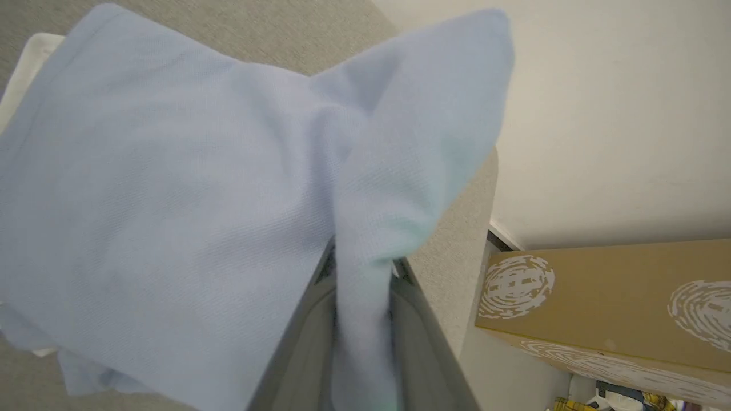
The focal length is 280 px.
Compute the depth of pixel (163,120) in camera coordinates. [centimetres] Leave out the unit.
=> 12.9
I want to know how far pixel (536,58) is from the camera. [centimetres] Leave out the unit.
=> 42.6
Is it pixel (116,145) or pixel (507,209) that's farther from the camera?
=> pixel (507,209)
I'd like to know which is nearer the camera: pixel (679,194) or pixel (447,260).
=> pixel (447,260)
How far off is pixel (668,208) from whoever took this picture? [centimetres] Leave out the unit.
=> 55.7
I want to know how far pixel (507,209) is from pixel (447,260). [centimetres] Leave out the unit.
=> 56.3
